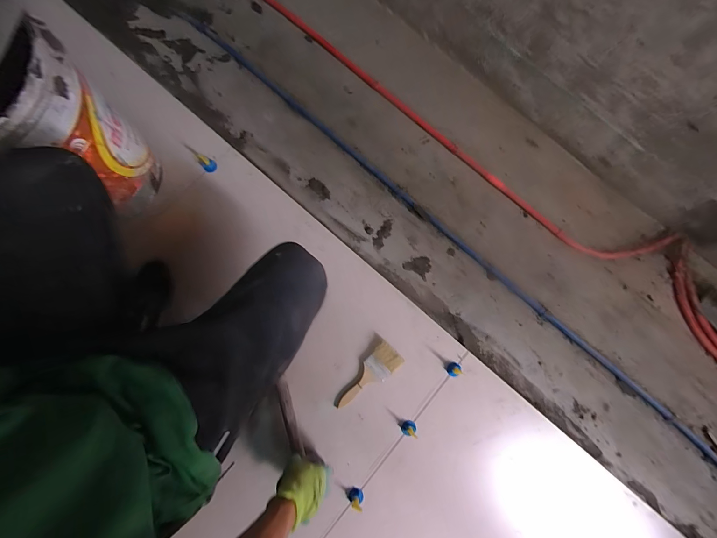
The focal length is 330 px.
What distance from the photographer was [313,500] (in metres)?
0.543

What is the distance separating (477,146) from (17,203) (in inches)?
38.21

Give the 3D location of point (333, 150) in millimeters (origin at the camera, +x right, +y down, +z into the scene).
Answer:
(-66, -319, 879)

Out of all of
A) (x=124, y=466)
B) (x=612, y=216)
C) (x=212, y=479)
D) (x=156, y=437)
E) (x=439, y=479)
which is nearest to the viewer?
(x=124, y=466)

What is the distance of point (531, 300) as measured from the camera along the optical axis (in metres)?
0.841

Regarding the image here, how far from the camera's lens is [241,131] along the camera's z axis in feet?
2.843

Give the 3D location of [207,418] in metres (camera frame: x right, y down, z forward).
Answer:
(-0.197, 0.195, 0.426)

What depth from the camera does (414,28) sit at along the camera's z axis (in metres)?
0.911

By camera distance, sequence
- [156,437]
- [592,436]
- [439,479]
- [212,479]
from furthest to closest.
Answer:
[592,436]
[439,479]
[212,479]
[156,437]

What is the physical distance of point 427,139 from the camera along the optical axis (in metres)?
0.900

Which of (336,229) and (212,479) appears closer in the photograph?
(212,479)

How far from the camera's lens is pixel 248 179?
0.811 metres

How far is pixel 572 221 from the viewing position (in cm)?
87.1

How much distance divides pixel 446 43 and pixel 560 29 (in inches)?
11.90

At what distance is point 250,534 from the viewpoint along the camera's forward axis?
449mm

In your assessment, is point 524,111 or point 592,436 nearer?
point 592,436

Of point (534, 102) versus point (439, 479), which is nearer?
point (439, 479)

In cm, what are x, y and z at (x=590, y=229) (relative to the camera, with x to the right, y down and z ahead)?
(61.8, -10.5, 86.8)

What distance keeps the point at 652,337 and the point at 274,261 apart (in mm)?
958

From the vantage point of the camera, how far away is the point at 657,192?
0.813 meters

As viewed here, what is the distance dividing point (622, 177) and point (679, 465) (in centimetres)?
71.6

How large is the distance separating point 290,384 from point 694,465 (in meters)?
0.986

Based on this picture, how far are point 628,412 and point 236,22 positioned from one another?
144.3 cm
